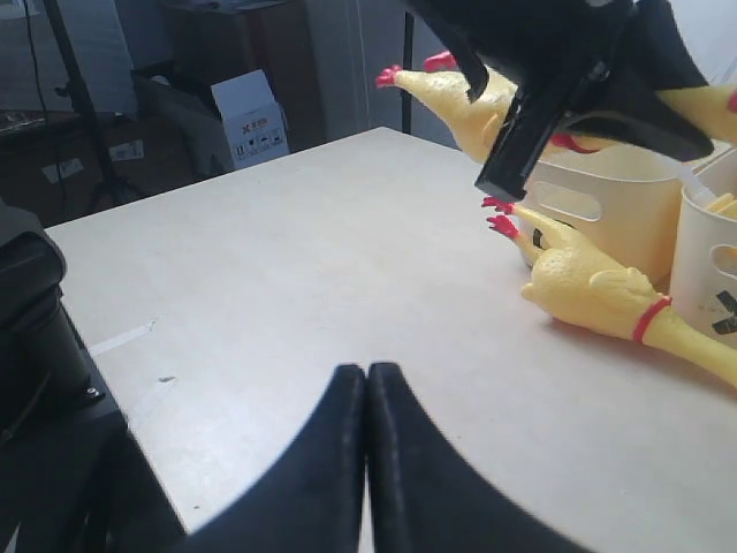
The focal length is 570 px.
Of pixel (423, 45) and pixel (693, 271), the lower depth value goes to pixel (693, 271).
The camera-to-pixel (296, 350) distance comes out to 584 mm.
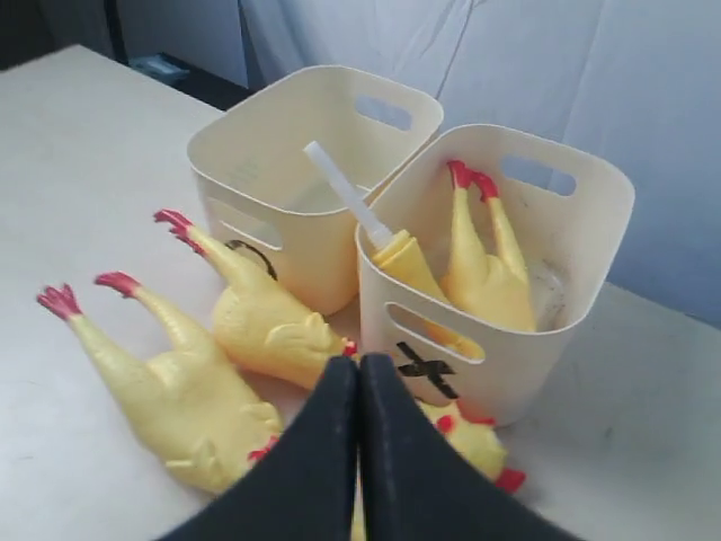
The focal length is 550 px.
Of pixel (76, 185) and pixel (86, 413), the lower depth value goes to pixel (86, 413).
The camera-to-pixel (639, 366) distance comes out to 517 mm.
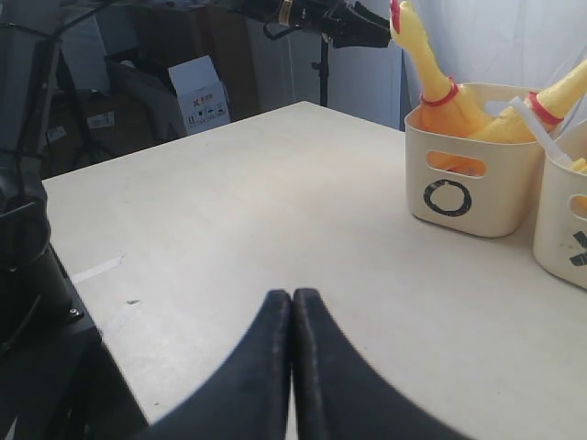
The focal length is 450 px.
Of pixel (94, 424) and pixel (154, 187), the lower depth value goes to pixel (94, 424).
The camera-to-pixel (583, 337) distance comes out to 457 mm.
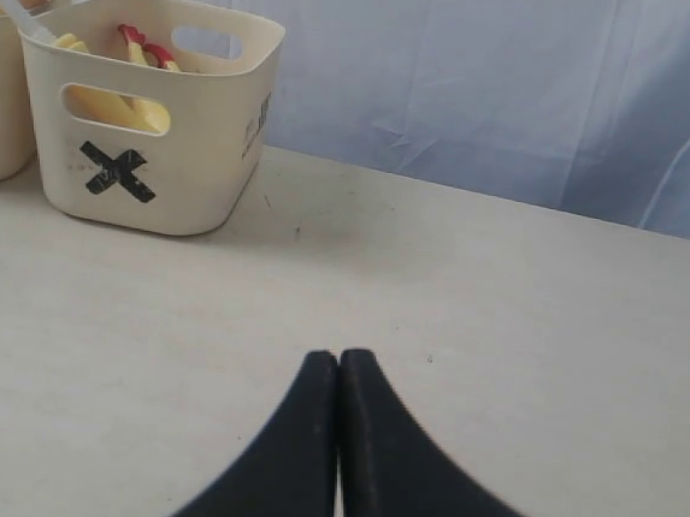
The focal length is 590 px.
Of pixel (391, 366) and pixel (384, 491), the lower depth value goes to pixel (384, 491).
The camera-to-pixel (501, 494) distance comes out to 337 mm.
